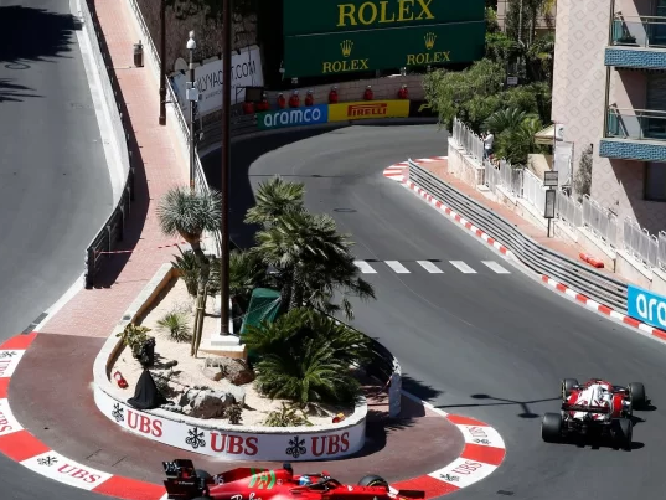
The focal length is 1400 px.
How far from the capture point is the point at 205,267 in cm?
3438

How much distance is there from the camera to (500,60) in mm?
78648

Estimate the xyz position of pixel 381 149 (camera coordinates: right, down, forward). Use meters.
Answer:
(2.33, -4.83, 67.63)

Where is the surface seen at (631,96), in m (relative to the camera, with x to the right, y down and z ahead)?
(10.21, -5.25, 48.19)

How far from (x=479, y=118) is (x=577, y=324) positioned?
22010 millimetres

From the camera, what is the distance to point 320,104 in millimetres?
72821

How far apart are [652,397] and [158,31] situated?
1693 inches

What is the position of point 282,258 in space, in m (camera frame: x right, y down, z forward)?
(-1.18, 0.20, 32.67)

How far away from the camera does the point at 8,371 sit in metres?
32.0

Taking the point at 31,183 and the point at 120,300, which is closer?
the point at 120,300

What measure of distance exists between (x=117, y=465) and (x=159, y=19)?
47.1 meters

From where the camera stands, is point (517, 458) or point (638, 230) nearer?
point (517, 458)

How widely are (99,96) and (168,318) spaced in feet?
72.1

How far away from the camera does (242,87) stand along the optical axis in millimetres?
71243

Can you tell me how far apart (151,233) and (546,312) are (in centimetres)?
1205

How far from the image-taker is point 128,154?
47312mm

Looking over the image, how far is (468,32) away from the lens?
258ft

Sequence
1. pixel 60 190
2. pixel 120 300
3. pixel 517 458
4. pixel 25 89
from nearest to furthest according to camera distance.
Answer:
pixel 517 458
pixel 120 300
pixel 60 190
pixel 25 89

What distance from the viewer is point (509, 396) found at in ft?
112

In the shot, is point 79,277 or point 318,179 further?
point 318,179

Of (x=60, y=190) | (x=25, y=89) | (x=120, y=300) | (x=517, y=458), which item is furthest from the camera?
(x=25, y=89)

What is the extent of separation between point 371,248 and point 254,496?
24.4 meters

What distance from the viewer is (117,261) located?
3979 centimetres
